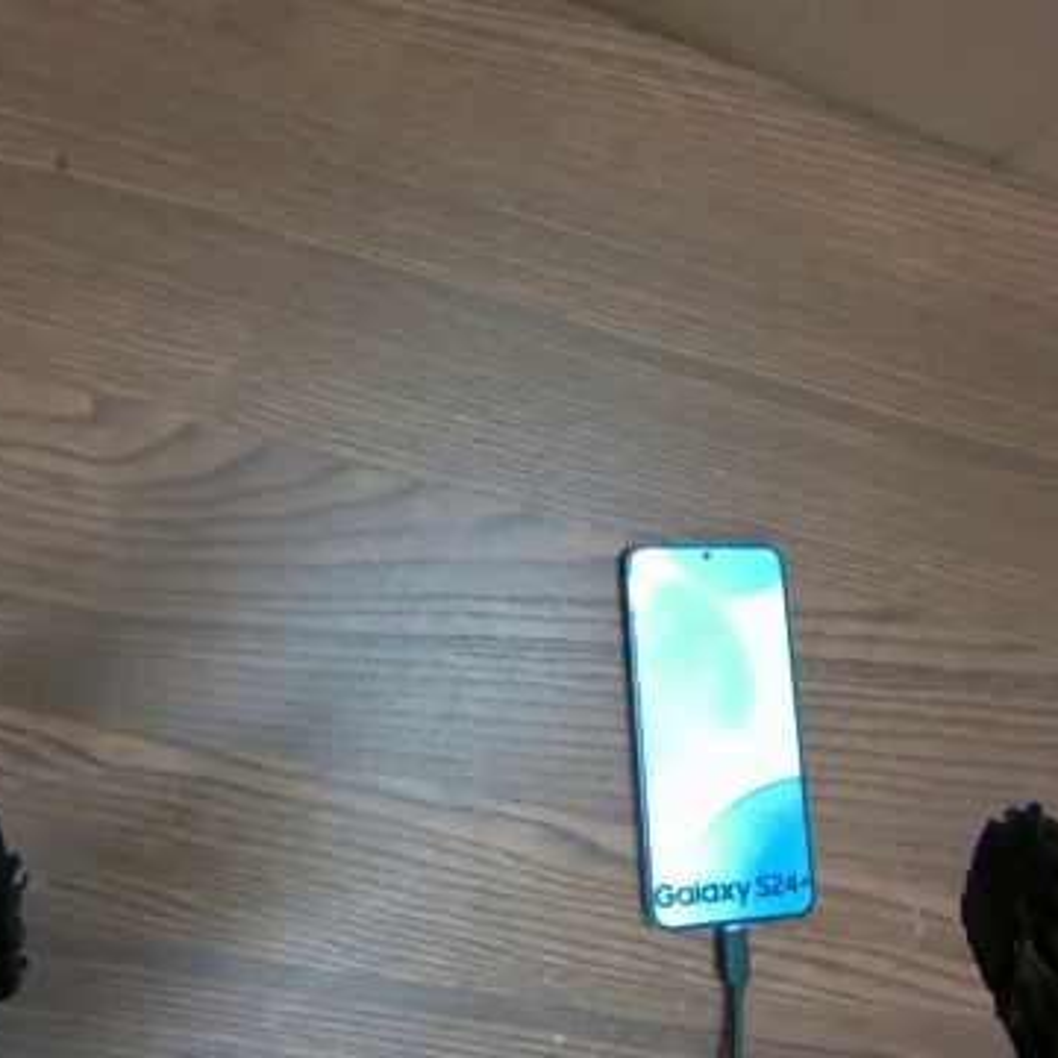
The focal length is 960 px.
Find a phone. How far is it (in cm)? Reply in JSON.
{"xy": [703, 589], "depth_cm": 41.3}
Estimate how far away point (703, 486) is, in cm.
43.2
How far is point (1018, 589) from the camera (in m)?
0.465
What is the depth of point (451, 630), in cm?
39.1
